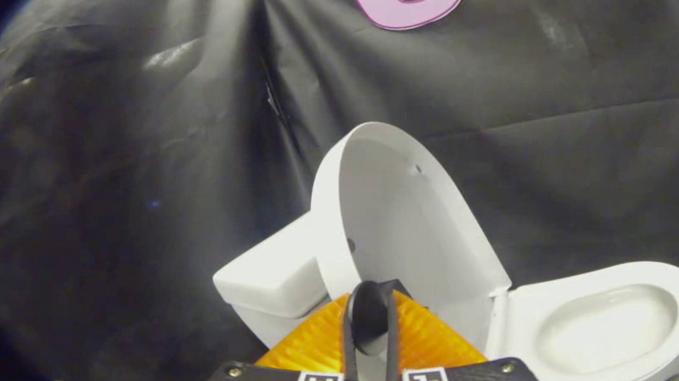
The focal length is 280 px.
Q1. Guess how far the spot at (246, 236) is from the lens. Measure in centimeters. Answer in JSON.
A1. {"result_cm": 52.9}

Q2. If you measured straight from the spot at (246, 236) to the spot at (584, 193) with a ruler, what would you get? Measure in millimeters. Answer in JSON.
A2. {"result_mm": 781}

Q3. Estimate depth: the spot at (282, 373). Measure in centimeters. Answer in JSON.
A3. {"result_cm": 6.7}

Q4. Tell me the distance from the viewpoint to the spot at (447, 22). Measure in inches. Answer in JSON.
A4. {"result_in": 21.0}

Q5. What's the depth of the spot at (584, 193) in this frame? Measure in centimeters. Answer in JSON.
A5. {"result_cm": 48.6}

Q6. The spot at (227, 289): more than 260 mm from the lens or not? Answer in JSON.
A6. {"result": false}

